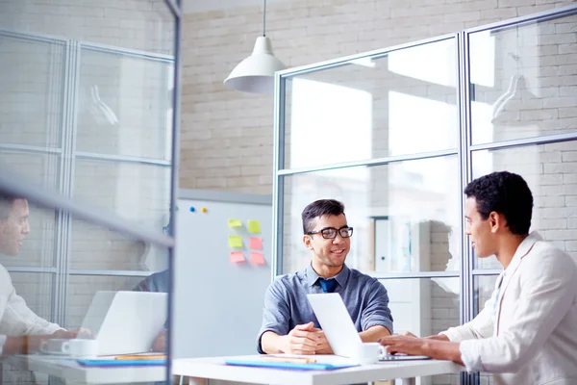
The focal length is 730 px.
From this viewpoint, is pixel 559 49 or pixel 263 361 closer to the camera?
pixel 263 361

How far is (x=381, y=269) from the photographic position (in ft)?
11.4

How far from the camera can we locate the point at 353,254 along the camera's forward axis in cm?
366

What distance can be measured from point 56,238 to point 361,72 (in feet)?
9.45

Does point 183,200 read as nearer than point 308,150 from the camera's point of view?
No

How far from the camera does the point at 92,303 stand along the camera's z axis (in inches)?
35.9

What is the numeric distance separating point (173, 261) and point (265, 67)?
9.35 feet

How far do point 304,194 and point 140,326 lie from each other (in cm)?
260

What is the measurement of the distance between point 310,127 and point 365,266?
748 mm

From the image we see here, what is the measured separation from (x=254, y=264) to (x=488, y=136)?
2.21 m

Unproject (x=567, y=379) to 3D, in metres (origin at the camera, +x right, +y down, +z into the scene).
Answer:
(0.84, 0.57, 2.21)

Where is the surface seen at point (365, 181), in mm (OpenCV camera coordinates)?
(379, -54, 3582)

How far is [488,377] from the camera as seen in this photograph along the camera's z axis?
115 inches

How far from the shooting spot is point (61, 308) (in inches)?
32.7

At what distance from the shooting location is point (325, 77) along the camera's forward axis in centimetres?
365

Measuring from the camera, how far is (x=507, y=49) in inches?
118

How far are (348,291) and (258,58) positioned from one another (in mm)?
1729

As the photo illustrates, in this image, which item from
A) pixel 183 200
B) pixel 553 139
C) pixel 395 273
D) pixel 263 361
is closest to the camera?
pixel 263 361

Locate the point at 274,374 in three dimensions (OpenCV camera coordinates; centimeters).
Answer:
(-4, 47, 187)

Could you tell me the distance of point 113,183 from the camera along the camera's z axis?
36.7 inches

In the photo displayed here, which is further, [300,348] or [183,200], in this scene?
[183,200]

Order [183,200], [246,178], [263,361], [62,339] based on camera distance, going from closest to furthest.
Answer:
[62,339] → [263,361] → [183,200] → [246,178]

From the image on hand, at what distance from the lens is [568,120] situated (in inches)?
111
